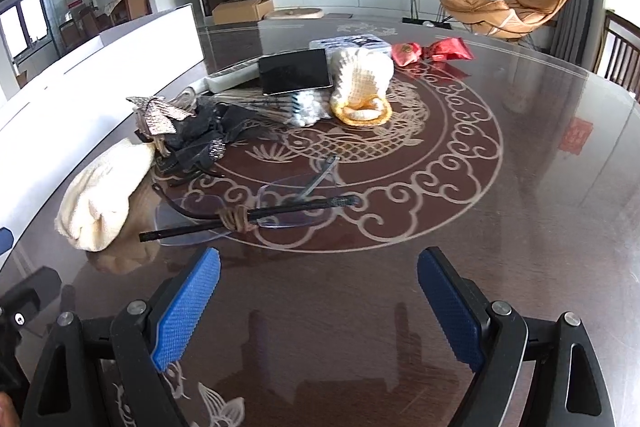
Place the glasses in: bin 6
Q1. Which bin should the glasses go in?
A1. The glasses should go in bin 6.

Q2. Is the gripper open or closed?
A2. The gripper is open.

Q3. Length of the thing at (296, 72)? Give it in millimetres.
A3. 58 mm

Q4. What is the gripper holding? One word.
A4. Nothing

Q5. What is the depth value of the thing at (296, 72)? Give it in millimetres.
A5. 221 mm

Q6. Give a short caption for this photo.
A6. A gripper with blue pads faces a cluttered, glossy brown table with a decorative circular pattern.

